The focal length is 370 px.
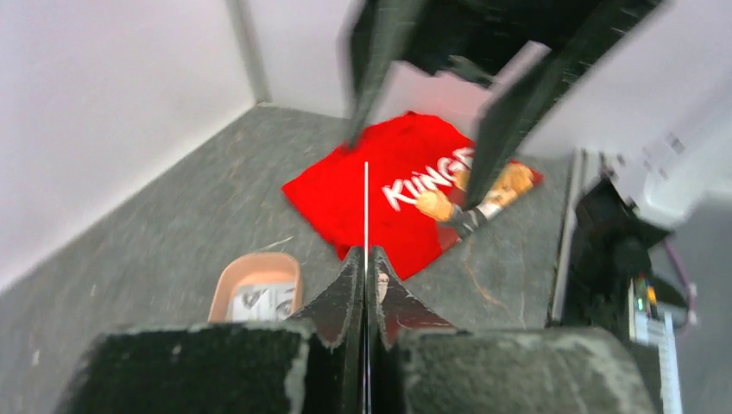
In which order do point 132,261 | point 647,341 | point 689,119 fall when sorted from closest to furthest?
point 689,119 → point 647,341 → point 132,261

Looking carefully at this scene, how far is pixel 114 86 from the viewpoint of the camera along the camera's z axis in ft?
2.076

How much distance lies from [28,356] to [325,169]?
0.474 m

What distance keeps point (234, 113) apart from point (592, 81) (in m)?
0.739

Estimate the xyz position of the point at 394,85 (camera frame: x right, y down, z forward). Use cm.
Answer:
(4.7, -25.2, 76.6)

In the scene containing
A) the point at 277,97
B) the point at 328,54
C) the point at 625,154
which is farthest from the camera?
the point at 277,97

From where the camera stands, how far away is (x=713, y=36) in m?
0.508

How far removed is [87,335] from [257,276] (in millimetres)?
216

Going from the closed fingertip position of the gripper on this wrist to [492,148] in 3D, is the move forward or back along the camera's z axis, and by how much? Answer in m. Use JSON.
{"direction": "forward", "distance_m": 0.042}

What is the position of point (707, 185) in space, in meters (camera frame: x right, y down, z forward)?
(0.302, -0.020, 0.332)

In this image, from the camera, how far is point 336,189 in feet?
2.098

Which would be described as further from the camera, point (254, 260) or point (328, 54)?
point (328, 54)

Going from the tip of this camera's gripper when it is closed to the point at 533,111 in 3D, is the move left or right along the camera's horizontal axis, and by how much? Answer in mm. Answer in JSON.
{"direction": "right", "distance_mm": 80}

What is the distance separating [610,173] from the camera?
40.2cm

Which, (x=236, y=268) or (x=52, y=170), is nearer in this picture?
(x=236, y=268)

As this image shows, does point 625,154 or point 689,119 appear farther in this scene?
point 625,154

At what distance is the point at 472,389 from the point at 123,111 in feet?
2.608

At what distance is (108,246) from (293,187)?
0.979ft

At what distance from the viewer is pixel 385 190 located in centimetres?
63.2

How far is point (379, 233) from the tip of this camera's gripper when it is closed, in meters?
0.415

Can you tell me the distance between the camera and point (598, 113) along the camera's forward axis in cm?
63.4

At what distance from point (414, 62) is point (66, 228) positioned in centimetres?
66.9

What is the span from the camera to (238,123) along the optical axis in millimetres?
842

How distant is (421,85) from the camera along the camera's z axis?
2.433 ft

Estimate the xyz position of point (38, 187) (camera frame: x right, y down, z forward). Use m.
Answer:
(-0.516, -0.032, 0.571)

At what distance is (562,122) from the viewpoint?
2.194 feet

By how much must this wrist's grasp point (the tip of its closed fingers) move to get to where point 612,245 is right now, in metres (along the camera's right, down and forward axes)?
(0.254, 0.020, 0.239)
